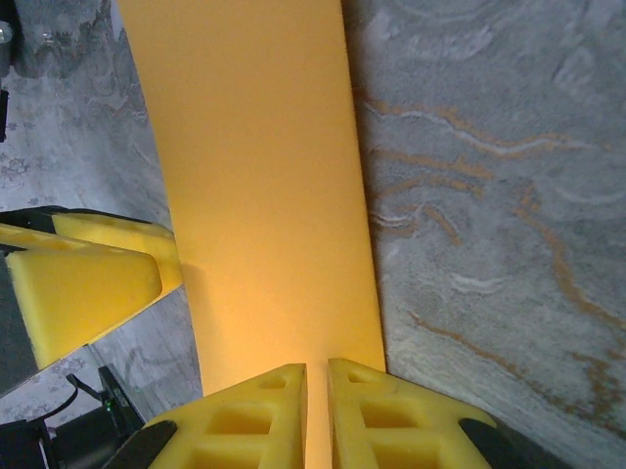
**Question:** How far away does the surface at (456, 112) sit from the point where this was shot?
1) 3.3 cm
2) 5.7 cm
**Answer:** 2) 5.7 cm

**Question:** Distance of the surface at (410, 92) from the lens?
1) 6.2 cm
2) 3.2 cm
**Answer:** 1) 6.2 cm

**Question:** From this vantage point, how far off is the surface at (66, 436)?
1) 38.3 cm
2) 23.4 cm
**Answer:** 1) 38.3 cm

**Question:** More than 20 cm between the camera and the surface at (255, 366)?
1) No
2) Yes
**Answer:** 1) No

